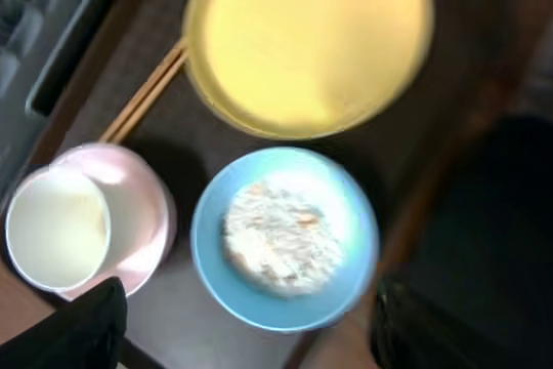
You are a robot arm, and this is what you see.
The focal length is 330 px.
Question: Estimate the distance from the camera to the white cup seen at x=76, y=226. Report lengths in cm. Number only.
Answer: 24.5

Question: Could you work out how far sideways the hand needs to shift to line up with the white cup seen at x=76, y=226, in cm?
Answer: 12.4 to the left

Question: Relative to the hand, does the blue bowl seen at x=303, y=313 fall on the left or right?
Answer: right

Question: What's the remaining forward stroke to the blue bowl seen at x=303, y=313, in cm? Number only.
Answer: 10.8

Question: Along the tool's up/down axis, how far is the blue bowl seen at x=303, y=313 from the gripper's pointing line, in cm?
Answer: 11.4 down

